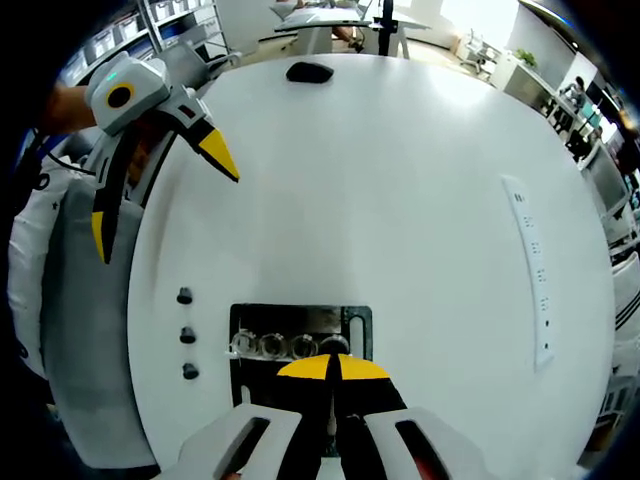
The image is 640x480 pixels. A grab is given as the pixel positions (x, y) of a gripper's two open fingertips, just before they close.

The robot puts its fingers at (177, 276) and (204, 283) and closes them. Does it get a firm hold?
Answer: No

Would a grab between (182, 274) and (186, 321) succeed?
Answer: Yes

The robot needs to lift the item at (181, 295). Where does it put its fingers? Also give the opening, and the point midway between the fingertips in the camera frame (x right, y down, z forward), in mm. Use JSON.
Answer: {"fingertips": [[185, 314], [190, 279]], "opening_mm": 39, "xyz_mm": [-158, 46, 195]}

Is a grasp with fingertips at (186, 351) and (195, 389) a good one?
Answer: Yes

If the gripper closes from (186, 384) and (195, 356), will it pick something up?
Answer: Yes

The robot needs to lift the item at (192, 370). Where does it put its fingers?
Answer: [[183, 384], [199, 357]]

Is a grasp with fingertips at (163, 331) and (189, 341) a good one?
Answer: No

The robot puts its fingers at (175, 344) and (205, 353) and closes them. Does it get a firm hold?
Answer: No

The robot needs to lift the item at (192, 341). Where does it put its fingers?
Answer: [[171, 326], [211, 345]]

